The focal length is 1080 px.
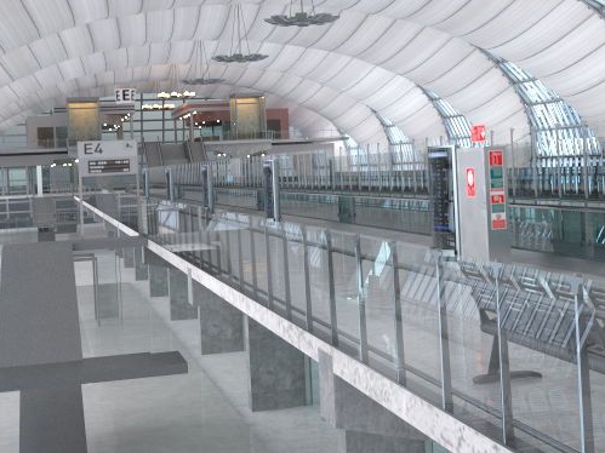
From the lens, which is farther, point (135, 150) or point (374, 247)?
point (135, 150)

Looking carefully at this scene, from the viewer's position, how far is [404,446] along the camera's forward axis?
20848mm

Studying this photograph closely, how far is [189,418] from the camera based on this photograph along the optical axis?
97.1 ft

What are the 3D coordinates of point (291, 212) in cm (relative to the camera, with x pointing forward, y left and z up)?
(3303, 32, 44)

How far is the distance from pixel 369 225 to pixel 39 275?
7871 millimetres

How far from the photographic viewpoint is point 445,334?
276 inches

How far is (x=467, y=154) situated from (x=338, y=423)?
6.46 m

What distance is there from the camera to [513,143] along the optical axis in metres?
20.5

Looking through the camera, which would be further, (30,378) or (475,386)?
(30,378)

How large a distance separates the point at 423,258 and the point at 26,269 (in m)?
20.3

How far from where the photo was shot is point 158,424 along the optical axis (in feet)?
95.6

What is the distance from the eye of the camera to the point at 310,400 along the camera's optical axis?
30.4 m

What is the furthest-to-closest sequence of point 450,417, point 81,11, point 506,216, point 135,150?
point 81,11 > point 135,150 > point 506,216 > point 450,417

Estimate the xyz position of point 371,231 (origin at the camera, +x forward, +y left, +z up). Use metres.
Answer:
(24.51, -1.58, -0.12)

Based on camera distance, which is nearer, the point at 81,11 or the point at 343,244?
the point at 343,244

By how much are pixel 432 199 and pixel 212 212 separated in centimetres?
346

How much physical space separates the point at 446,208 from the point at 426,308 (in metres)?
9.41

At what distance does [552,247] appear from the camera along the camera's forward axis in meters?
15.8

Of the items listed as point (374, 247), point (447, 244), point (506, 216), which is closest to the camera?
point (374, 247)

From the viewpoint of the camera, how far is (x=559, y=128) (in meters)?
18.6

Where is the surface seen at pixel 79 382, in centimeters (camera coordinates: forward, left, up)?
(2099, 421, -293)

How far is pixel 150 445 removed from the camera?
88.6 ft

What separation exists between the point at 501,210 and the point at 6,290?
46.2 feet
